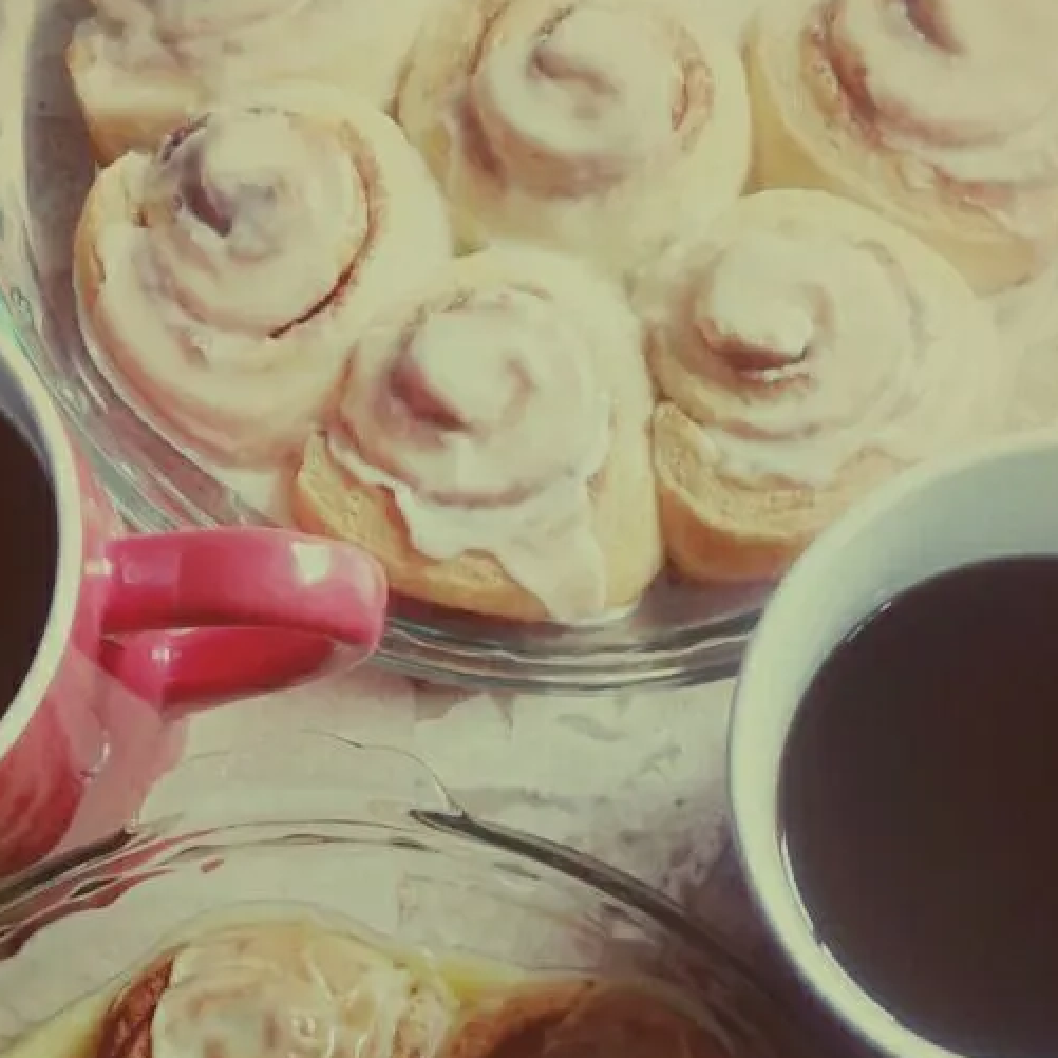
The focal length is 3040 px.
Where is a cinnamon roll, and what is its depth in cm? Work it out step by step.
Location: (250, 269)
Edge pixels: (153, 427), (357, 102)
Size in pixels = √((357 - 153)² + (427 - 102)²) = 384 px
Real size ≈ 6.2 cm
Distance = focal length · real size / size in pixels = 3040 · 6.2 / 384 = 49.1 cm
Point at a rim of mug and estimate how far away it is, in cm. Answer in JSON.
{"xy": [856, 999], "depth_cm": 41.4}
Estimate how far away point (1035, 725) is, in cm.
45.3
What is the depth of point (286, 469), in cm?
49.6
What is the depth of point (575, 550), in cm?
48.2
